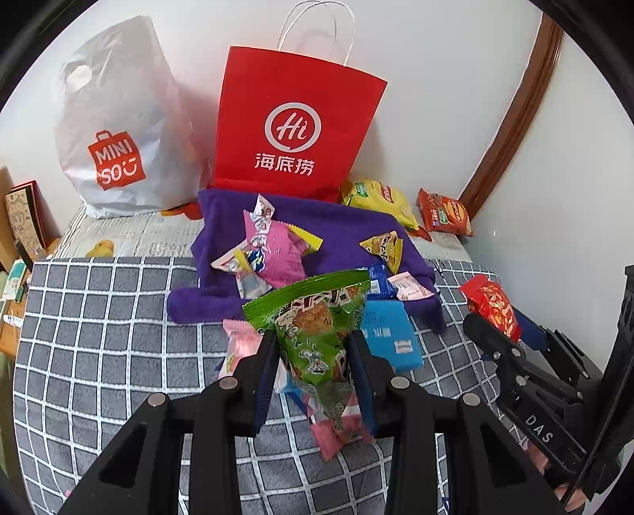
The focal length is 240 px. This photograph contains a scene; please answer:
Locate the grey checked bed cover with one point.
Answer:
(99, 337)

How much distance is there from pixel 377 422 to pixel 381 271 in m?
0.307

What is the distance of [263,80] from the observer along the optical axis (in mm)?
245

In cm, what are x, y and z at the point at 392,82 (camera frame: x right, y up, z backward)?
(16.4, 39.6, -36.4)

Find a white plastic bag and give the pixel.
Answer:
[115,130]

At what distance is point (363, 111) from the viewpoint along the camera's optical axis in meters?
0.300

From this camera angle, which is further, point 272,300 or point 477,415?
point 272,300

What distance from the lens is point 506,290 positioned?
20.60 inches

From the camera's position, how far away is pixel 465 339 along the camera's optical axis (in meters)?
0.347

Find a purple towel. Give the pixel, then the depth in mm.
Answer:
[345, 225], 435 mm

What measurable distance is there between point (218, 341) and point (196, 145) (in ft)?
1.018

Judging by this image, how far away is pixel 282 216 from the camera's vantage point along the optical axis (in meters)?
0.397

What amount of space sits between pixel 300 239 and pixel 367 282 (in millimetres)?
162

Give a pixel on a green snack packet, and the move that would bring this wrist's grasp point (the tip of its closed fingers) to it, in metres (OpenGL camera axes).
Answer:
(313, 317), offset (0.000, 0.016, 0.023)

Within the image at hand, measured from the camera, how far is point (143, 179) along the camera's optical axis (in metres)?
0.274

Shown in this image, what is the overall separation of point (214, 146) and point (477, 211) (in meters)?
0.742

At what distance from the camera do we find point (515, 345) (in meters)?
0.104

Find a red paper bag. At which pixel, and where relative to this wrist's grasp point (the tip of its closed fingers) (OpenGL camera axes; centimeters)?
(293, 126), offset (-2.9, 25.7, -18.4)

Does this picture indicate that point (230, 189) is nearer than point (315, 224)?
Yes

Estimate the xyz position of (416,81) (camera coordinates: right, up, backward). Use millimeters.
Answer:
(220, 413, -361)

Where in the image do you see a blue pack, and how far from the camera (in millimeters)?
[388,337], 245 millimeters

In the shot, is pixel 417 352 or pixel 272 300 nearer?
pixel 272 300

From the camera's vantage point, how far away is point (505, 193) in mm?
513
